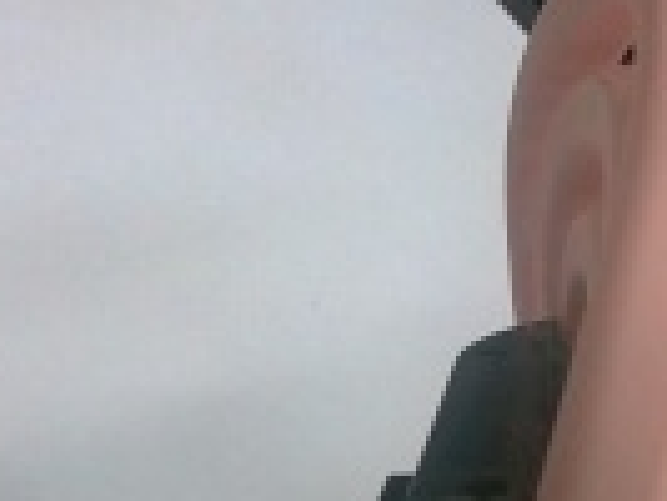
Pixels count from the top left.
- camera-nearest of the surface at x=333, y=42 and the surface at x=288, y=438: surface at x=288, y=438
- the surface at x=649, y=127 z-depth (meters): 0.064
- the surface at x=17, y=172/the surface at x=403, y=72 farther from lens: surface at x=403, y=72
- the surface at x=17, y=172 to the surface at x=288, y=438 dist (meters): 0.108
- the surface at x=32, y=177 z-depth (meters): 0.341
